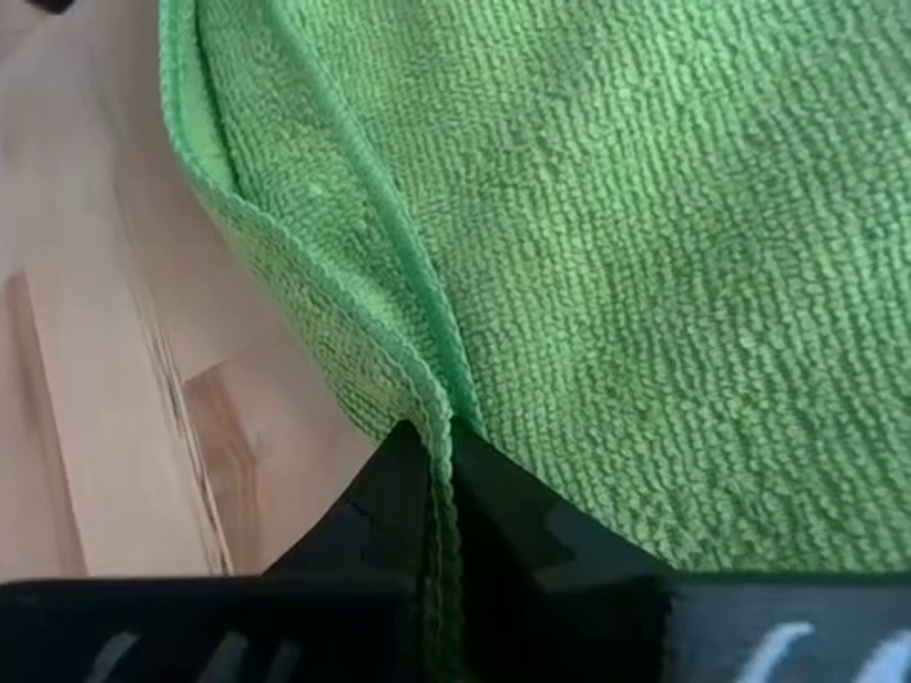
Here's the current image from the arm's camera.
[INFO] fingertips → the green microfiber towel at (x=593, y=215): 4.7 cm
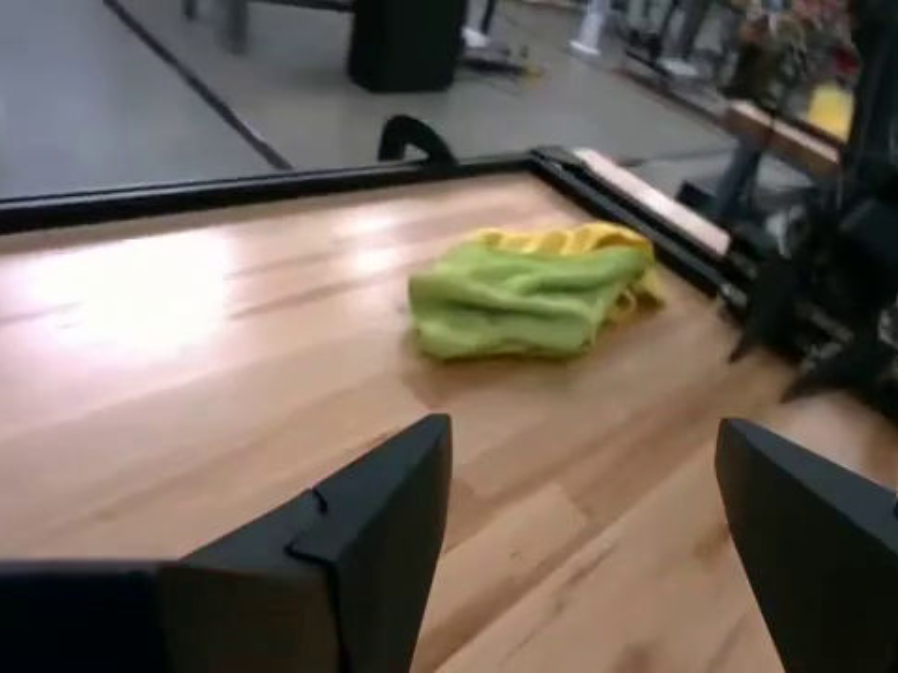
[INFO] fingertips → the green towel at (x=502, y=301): 35.8 cm
